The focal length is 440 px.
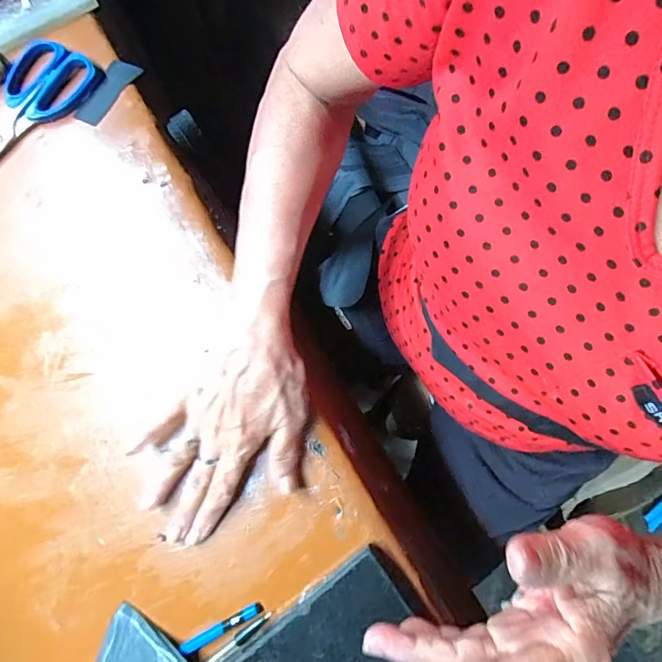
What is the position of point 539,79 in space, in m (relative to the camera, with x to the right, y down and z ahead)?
(0.086, -0.104, 0.161)

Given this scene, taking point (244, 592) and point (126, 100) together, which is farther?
point (126, 100)

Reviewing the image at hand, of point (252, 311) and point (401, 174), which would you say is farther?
point (401, 174)

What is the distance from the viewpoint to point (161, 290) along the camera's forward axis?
1.301ft

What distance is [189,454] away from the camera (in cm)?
35.1

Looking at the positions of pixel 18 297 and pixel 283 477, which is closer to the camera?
pixel 283 477

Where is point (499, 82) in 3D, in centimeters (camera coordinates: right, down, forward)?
(7.9, -11.6, 18.6)

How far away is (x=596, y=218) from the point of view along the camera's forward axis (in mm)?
178

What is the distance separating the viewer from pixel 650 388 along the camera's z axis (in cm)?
19.9

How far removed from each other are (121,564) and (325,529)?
0.495ft

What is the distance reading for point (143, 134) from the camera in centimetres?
41.4

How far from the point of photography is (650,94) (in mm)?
137

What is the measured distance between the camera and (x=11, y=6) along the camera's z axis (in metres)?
0.434

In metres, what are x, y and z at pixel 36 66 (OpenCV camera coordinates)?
(-0.277, -0.254, 0.428)

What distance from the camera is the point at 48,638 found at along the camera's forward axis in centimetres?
35.8

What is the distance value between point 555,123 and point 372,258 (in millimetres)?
307

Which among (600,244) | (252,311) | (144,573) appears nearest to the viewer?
(600,244)

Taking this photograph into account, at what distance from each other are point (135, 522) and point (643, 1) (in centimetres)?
42.5

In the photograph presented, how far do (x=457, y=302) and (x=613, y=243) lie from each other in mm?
100

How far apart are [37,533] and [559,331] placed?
0.395m

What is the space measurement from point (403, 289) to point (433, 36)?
23.2 centimetres

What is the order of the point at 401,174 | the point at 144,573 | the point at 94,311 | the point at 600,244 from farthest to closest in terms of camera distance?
the point at 401,174 → the point at 94,311 → the point at 144,573 → the point at 600,244

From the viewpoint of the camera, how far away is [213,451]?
0.344m
